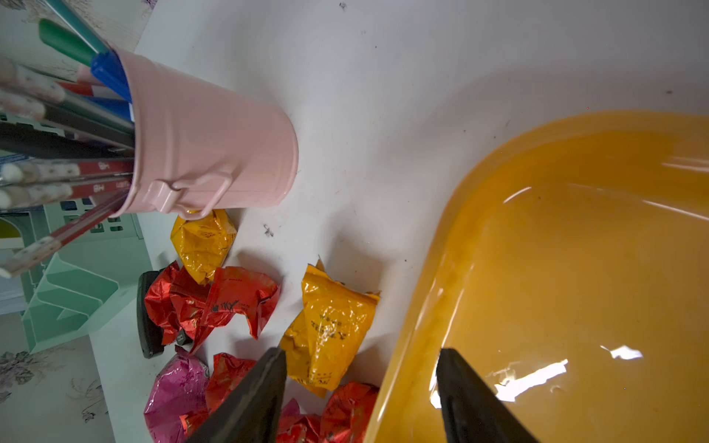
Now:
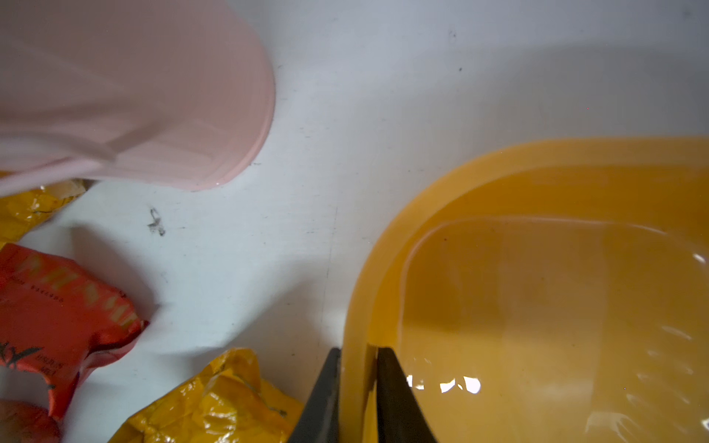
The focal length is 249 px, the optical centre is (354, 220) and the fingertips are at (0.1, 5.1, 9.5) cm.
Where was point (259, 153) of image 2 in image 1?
[298, 165]
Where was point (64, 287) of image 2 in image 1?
[240, 275]
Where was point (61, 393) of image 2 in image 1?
[252, 322]
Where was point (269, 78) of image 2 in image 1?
[287, 124]
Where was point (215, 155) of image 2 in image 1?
[275, 172]
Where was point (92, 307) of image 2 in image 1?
[253, 279]
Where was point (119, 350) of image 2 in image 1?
[271, 301]
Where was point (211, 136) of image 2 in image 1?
[267, 163]
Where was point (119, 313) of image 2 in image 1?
[265, 280]
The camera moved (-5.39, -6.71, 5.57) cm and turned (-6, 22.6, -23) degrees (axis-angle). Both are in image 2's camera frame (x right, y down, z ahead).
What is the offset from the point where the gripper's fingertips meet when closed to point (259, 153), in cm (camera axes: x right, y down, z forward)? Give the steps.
Same point in image 1: (298, 165)
Lens distortion: small
Without the rotation = (298, 165) rotated by (6, -22.6, 23) degrees = (217, 81)
Disparity in y = 81 - 153 = -72 px
Pixels from centre = 81 - 220 = -139 px
Depth = (focal length × move down - pixels from centre × move ahead) / disparity = (249 × (-6.71) - (-139) × 5.57) / (-72) = (-1670.79 - (-774.23)) / (-72) = -896.56 / (-72) = 12.5 cm
Right of the camera ≈ -4.7 cm
Down from the camera ≈ -3.1 cm
Offset = (right, down, depth) - fingertips = (-4.7, -3.1, 12.5) - (0.1, 5.1, 9.5) = (-4.8, -8.2, 3.0) cm
Between the fingers? no
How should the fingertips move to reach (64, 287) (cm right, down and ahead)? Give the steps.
Same point in image 1: (240, 275)
Lens distortion: small
Without the rotation = (240, 275) rotated by (6, -22.6, 23) degrees = (77, 174)
Disparity in y = 174 - 287 = -113 px
Pixels from centre = 174 - 220 = -46 px
Depth = (focal length × move down - pixels from centre × move ahead) / disparity = (249 × (-6.71) - (-46) × 5.57) / (-113) = (-1670.79 - (-256.22)) / (-113) = -1414.57 / (-113) = 12.5 cm
Right of the camera ≈ -14.6 cm
Down from the camera ≈ 3.2 cm
Offset = (right, down, depth) - fingertips = (-14.6, 3.2, 12.5) - (0.1, 5.1, 9.5) = (-14.7, -1.9, 3.0) cm
Between the fingers? no
